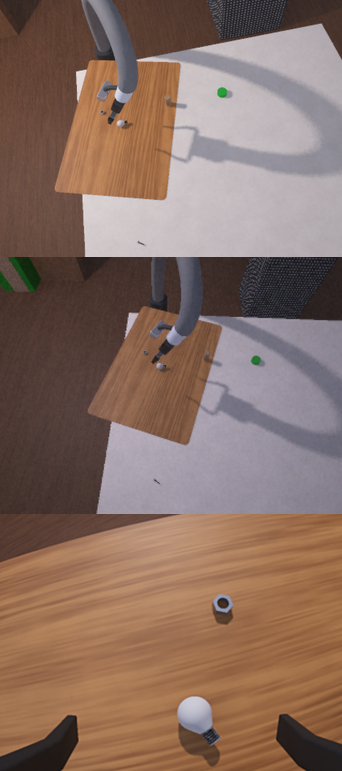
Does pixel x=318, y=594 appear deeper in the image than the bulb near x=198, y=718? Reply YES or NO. YES.
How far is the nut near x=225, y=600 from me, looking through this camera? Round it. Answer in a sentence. The depth is 27 cm.
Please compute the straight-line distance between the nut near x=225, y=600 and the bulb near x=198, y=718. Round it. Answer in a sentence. My estimate is 11 cm.
